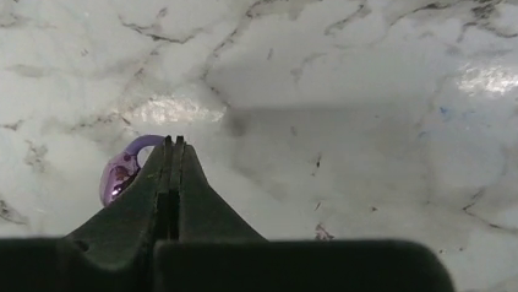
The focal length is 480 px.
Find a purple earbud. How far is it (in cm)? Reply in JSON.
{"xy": [123, 168], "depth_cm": 14.5}
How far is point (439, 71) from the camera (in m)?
0.151
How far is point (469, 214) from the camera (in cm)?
16.1
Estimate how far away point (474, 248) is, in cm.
16.3
